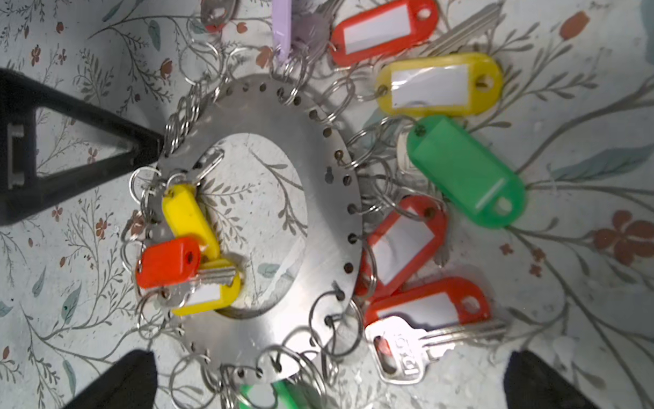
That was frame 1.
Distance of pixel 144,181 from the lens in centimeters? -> 22.8 centimetres.
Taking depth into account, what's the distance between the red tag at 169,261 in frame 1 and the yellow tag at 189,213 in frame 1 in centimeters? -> 2.5 centimetres.
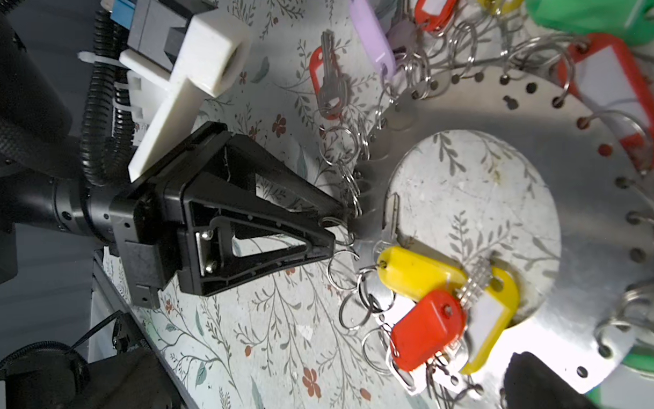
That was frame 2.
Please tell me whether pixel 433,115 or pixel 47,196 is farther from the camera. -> Pixel 47,196.
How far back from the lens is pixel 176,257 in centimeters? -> 19.6 centimetres.
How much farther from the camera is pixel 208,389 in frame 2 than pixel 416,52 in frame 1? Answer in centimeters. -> 21.9 centimetres.
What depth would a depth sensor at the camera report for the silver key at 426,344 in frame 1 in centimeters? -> 14.5 centimetres.
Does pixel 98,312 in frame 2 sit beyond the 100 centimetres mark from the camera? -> No.
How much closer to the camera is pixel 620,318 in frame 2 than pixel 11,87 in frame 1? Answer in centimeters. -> 2.1 centimetres.
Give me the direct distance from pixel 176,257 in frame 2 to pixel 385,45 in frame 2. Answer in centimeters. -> 15.5 centimetres.
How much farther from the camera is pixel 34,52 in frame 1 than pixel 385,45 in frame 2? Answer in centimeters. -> 11.2 centimetres.
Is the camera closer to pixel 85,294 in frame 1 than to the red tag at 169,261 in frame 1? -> No.
